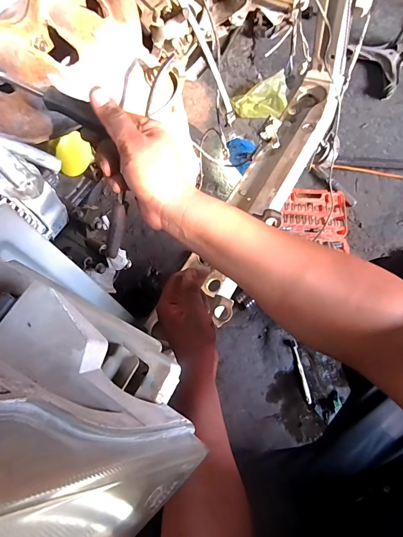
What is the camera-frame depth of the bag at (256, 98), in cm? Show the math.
Opposite edges: (237, 115), (287, 86)
Physical size across the view ≈ 25.1 cm
Size in the image = √((287 − 237)² + (115 − 86)²) = 58 px
Focal length ≈ 320 px
Depth = focal length × physical size / size in the image = 320 × 25.1 / 58 = 138.5 cm
